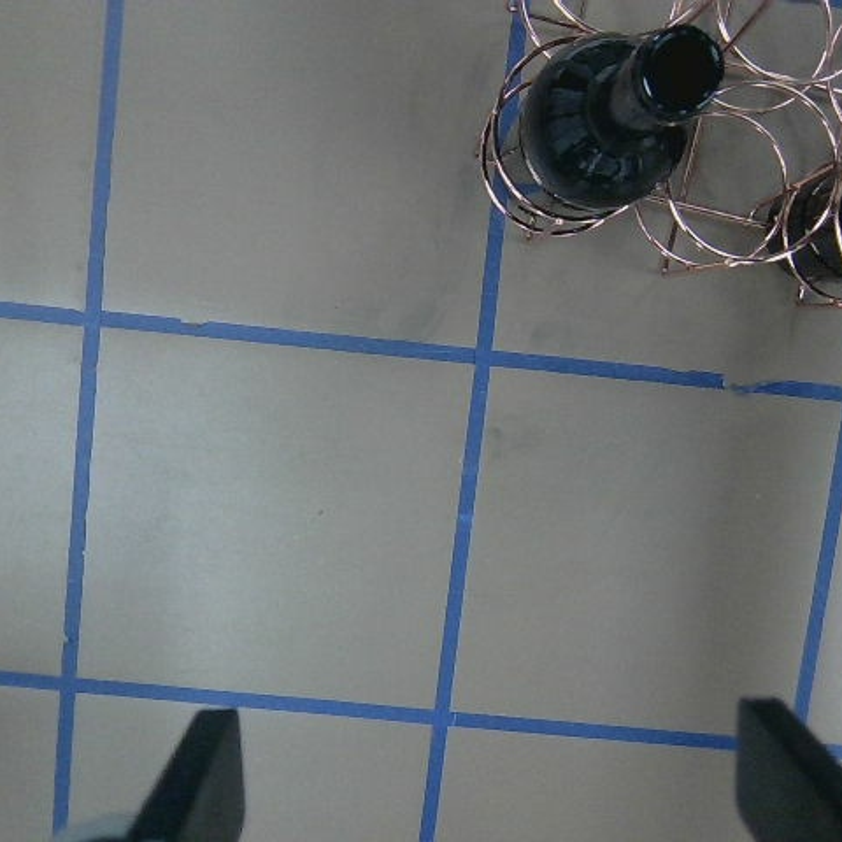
[INFO] Gripper-view vertical move to the bottle at column 600, row 135: up
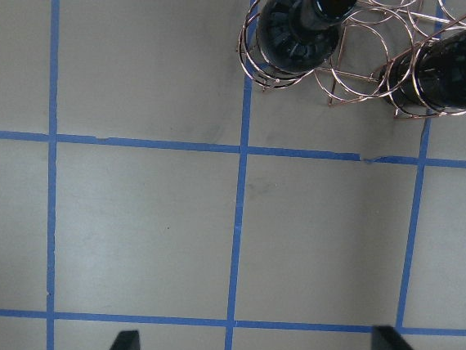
[INFO] Gripper-view vertical move to the bottle at column 298, row 32: up
